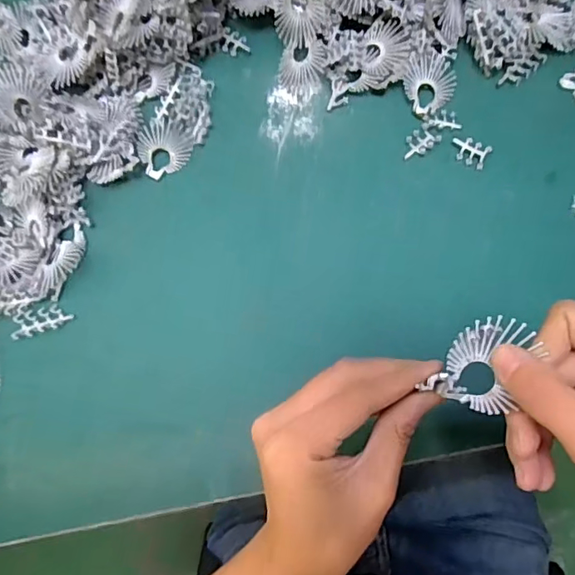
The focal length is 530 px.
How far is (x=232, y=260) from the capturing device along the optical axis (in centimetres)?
39.6

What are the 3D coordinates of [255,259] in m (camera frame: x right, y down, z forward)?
(-0.023, -0.019, 0.395)

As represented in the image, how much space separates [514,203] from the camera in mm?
378

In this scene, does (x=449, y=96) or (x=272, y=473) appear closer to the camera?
(x=272, y=473)

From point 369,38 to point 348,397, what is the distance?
0.306m

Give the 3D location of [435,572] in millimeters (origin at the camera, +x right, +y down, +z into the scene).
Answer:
(117, 225, 387)

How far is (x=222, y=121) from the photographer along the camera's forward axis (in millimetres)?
432

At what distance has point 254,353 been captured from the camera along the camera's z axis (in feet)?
1.242

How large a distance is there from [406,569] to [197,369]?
0.228 metres

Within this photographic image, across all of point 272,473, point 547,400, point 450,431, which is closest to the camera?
point 547,400

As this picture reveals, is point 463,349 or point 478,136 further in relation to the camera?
point 478,136

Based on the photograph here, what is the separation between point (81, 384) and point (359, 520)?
0.774ft

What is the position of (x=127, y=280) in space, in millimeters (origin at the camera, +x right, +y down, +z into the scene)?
(-114, -3, 396)

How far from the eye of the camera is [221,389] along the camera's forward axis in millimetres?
370

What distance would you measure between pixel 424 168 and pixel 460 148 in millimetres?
29

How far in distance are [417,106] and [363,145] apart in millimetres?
50

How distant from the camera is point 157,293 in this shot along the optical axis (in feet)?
1.283

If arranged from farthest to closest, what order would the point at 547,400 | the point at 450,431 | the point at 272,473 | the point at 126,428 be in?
the point at 126,428, the point at 450,431, the point at 272,473, the point at 547,400

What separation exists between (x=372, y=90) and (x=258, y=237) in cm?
14.2

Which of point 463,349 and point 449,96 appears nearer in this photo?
point 463,349

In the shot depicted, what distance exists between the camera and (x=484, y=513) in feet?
1.371

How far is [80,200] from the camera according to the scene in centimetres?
41.5

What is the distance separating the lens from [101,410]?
1.203ft
